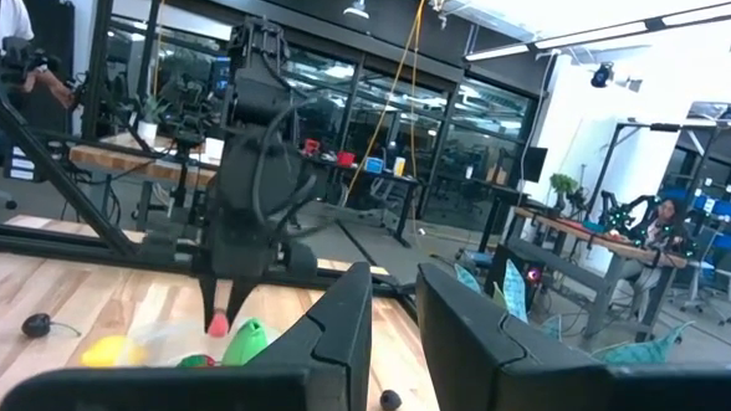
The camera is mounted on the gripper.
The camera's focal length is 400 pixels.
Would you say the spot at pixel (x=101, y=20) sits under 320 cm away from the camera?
Yes.
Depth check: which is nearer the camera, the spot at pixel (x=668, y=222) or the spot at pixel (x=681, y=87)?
The spot at pixel (x=668, y=222).
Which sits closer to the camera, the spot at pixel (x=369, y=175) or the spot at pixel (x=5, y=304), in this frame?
The spot at pixel (x=5, y=304).
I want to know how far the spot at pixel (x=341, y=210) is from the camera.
476 cm.
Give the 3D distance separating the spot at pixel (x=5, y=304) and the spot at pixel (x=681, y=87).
496 cm.
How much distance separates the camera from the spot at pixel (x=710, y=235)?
395 cm.
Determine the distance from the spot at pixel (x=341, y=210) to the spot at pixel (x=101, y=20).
326 cm.
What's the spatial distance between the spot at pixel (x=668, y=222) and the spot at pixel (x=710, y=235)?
150 cm.
